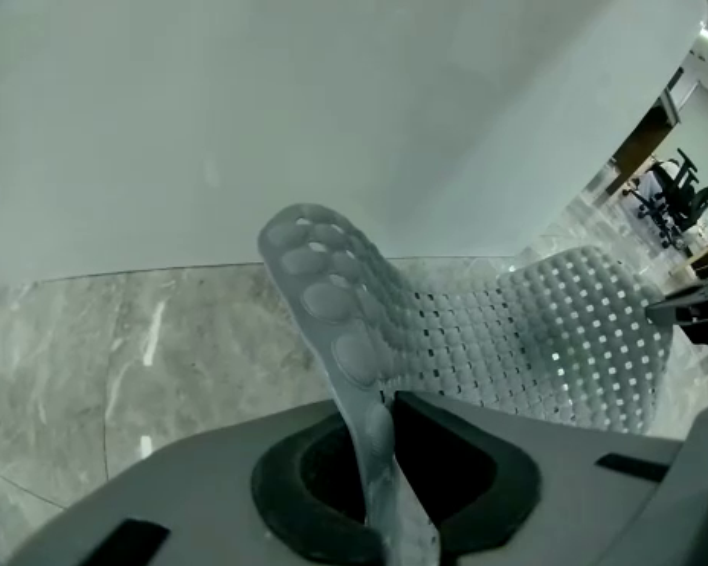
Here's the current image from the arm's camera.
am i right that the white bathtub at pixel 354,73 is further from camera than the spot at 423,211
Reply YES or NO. NO.
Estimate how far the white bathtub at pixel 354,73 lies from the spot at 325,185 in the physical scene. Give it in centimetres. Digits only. 11.4
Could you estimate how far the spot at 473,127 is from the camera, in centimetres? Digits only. 18.6
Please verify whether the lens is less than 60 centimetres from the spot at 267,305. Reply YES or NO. YES.
